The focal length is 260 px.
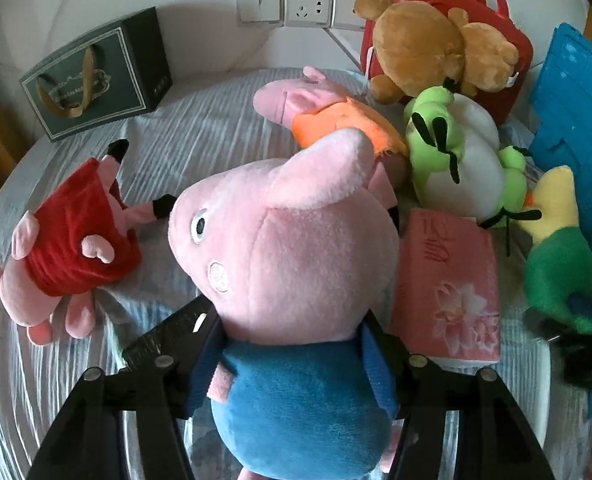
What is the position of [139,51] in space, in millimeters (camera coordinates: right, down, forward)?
(-229, -283, 253)

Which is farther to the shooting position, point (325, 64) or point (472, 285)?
point (325, 64)

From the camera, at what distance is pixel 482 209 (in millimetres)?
173

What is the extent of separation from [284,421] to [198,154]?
0.279m

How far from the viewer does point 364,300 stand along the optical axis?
0.316 ft

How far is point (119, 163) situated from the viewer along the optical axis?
192mm

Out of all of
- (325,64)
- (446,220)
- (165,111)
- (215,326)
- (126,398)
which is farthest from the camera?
(325,64)

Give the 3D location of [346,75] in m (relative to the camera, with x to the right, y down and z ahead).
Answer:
(0.094, -0.303, 0.400)

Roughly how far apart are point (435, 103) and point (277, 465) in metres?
0.260

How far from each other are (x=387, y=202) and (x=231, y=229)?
0.138m

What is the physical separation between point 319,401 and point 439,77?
279 mm

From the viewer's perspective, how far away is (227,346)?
0.098 m

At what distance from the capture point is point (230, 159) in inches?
10.63

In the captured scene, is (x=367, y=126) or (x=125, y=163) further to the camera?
(x=125, y=163)

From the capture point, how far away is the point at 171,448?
0.131 ft

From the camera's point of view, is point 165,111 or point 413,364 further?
point 165,111

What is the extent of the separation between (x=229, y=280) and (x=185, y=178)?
0.204m

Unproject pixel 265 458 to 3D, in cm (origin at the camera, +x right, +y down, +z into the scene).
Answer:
(-1.1, 8.8, 7.5)

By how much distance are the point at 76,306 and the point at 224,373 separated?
7.24 inches

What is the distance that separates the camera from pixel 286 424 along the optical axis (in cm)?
7.8

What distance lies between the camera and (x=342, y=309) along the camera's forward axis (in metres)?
0.092

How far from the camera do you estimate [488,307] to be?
0.141 metres

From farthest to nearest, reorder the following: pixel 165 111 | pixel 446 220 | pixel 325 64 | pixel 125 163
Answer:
1. pixel 325 64
2. pixel 165 111
3. pixel 125 163
4. pixel 446 220
